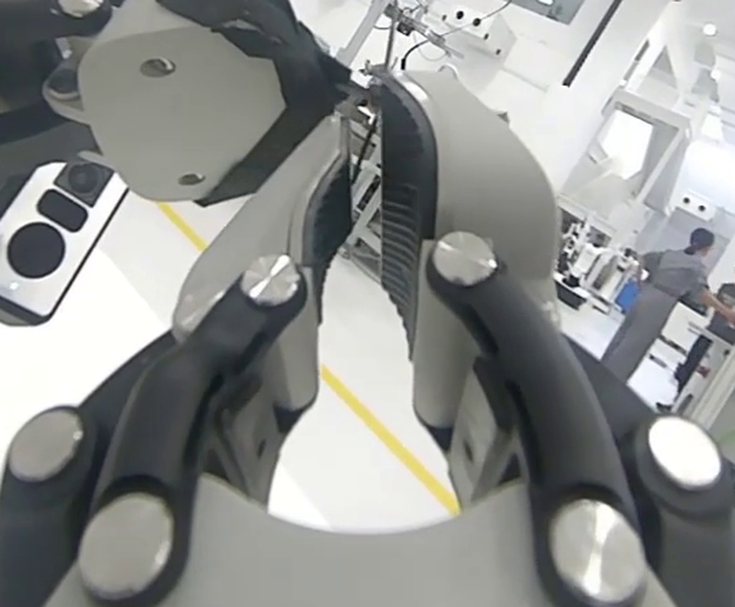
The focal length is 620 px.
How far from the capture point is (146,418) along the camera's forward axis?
0.246 ft

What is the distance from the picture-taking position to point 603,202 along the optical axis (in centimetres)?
649.3

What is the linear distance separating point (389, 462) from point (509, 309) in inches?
87.30

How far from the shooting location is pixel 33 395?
46.0 cm

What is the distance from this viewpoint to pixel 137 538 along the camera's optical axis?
0.219 feet

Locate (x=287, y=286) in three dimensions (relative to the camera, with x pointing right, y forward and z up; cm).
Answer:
(-1.1, 9.0, 0.4)

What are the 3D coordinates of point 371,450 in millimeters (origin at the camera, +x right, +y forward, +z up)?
(13, 2250, -432)

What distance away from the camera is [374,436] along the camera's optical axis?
233.2 centimetres

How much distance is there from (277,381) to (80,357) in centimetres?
48.6

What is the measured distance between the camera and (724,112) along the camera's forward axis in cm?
628.9

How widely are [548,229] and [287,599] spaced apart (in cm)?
6.2

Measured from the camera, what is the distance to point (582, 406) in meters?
0.079

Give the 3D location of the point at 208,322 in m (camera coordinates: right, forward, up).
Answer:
(-0.021, 0.085, -0.001)

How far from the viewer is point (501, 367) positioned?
8.3 cm

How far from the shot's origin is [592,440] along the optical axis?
0.076 metres
